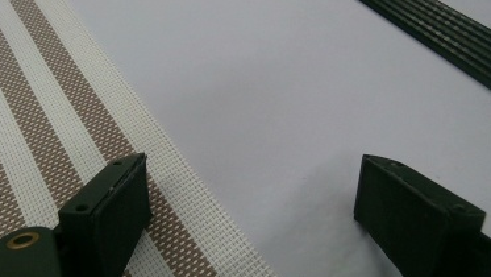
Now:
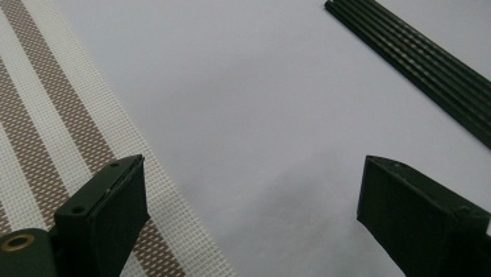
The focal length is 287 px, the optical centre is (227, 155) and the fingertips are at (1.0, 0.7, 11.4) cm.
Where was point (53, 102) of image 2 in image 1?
[69, 98]
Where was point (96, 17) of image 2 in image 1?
[110, 14]
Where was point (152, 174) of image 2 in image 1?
[175, 169]
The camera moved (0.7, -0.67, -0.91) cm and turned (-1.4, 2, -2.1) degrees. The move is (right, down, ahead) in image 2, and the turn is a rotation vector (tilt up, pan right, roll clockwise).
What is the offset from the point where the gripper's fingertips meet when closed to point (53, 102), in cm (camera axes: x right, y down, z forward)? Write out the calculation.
In image 1: (69, 98)
Lens distortion: small
With the camera's turn undone = (69, 98) rotated by (1.4, -2, 2.1) degrees = (57, 83)
Shift in y = 83 - 102 = -19 px
Pixels from centre = 83 - 155 = -72 px
Depth = (focal length * move down - pixels from centre * move ahead) / shift = (287 * (-0.67) - (-72) * (-0.91)) / (-19) = (-192.29 - 65.52) / (-19) = -257.81 / (-19) = 13.6 cm
Right of the camera ~ -8.4 cm
Down from the camera ~ -2.6 cm
From the fingertips = (right, down, depth) - fingertips = (-8.4, -2.6, 13.6) - (1.0, 0.7, 11.4) = (-9.4, -3.3, 2.2) cm
Is that point where the fingertips would close? no
